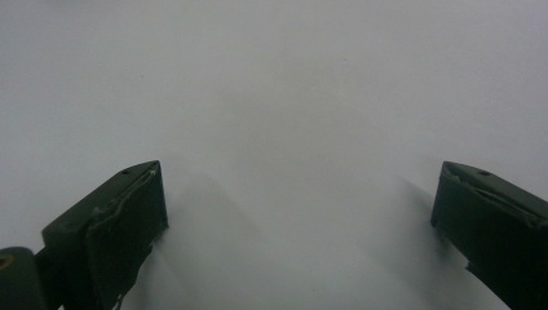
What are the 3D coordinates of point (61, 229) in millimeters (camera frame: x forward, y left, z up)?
(54, 41, -15)

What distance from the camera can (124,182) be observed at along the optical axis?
0.07 meters

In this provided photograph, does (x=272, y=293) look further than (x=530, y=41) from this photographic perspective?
No

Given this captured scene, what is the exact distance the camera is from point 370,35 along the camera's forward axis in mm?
139

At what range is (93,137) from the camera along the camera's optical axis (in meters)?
0.12

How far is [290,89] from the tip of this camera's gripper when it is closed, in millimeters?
38

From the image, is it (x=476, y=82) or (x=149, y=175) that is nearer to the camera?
(x=149, y=175)

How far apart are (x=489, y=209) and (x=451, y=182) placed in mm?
12

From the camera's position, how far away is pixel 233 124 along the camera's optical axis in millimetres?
117

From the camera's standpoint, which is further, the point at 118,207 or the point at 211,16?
the point at 211,16

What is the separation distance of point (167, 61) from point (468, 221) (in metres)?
0.13

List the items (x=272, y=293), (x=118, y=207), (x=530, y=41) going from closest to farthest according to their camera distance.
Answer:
(x=118, y=207)
(x=272, y=293)
(x=530, y=41)

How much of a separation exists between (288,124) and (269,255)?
0.05 meters

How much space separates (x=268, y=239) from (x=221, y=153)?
0.126 feet

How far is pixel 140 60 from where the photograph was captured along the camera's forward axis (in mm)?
133

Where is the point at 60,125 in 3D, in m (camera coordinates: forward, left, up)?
(0.117, 0.090, 0.012)

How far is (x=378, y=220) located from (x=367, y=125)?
0.04 meters

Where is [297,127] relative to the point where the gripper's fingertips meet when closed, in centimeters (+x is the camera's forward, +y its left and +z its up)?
(0.4, -0.1, 1.8)

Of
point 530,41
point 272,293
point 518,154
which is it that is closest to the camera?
point 272,293

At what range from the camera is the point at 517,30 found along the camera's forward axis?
140 millimetres

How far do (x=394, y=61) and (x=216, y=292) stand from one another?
0.12 metres

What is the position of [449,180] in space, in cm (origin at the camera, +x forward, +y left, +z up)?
(7.7, -4.8, -0.7)

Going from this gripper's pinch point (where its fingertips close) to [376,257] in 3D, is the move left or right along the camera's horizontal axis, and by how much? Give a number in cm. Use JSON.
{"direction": "right", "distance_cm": 2.6}

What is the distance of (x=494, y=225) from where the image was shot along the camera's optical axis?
65mm

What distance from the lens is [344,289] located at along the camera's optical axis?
0.09 m

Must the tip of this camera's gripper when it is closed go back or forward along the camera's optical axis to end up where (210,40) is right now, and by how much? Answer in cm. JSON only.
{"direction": "forward", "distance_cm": 2.7}

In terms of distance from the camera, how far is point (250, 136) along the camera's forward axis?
115mm
